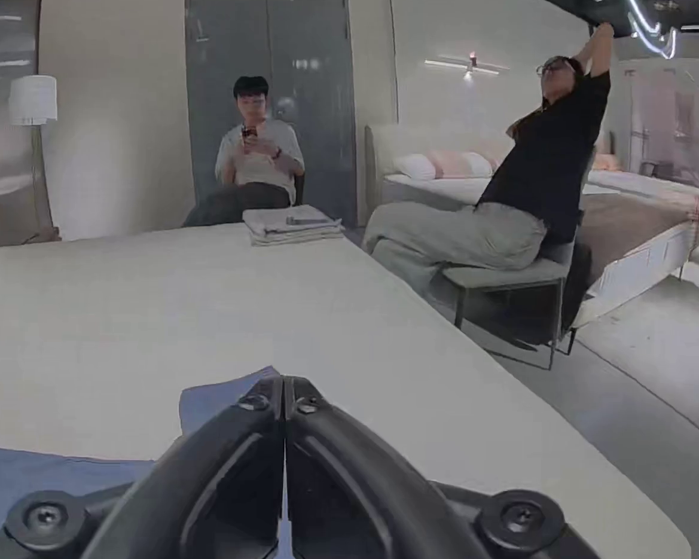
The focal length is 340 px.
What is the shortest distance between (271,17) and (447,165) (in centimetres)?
193.6

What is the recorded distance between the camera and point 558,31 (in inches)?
123.98

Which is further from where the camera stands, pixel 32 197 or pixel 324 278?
pixel 32 197

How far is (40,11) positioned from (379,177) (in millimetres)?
3475

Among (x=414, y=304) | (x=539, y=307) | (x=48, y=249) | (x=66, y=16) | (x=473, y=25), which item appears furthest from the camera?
(x=473, y=25)

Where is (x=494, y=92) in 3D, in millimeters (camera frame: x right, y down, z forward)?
(1653, -1930, 3131)

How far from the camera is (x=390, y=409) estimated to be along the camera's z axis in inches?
16.38

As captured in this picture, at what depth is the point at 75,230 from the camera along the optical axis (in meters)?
2.234

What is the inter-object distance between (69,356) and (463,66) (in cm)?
376.3

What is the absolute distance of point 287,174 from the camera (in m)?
1.753

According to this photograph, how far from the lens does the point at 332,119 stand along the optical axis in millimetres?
2724

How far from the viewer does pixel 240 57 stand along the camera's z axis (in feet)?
7.405

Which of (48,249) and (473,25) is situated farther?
(473,25)

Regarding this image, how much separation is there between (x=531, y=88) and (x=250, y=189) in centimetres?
365.9

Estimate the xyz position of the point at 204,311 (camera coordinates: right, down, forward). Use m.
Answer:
(-0.281, 0.069, 0.622)

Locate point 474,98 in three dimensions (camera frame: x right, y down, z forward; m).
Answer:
(1.374, -1.807, 3.081)

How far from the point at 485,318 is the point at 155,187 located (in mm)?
2562

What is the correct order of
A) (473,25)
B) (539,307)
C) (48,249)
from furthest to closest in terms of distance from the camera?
(473,25)
(539,307)
(48,249)

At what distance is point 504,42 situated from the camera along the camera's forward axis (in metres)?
2.961

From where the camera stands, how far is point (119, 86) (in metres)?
1.977

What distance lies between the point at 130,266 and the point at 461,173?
253.0 centimetres

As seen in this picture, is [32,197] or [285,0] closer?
[32,197]

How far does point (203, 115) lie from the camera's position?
2.340m
